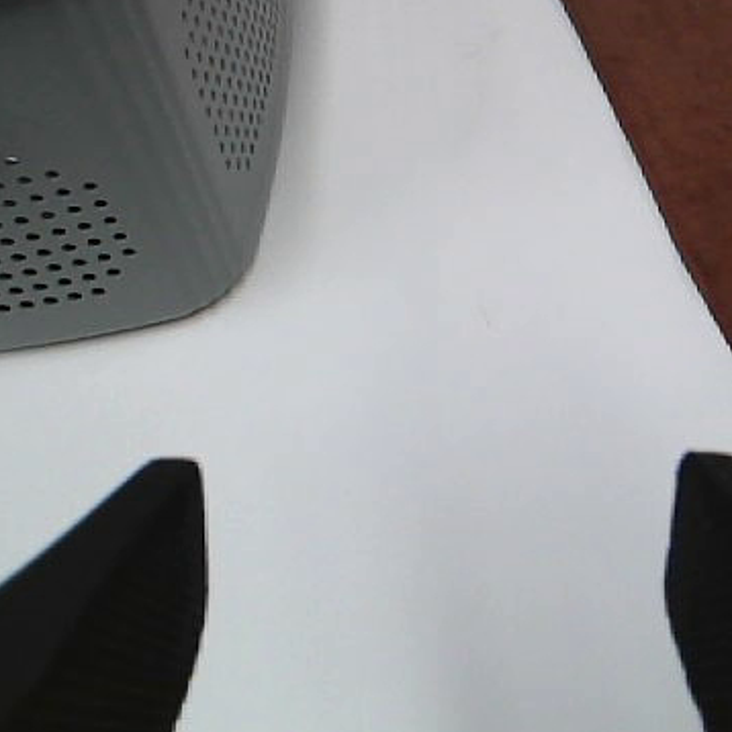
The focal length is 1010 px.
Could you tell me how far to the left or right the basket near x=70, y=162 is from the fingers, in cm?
13.3 cm to the left
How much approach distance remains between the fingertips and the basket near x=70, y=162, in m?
0.269 m
